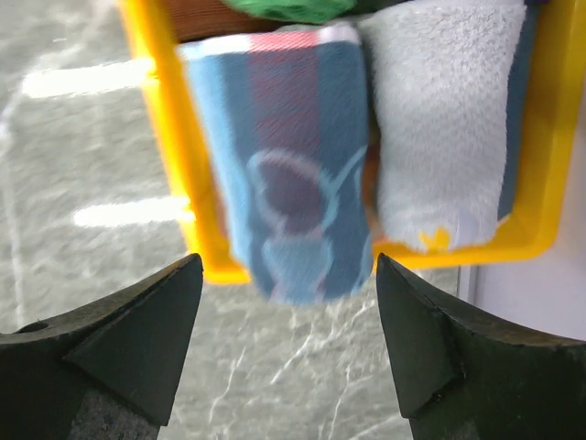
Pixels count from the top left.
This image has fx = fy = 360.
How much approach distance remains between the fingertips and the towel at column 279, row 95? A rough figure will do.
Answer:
6 cm
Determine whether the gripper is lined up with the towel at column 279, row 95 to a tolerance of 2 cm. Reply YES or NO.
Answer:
NO
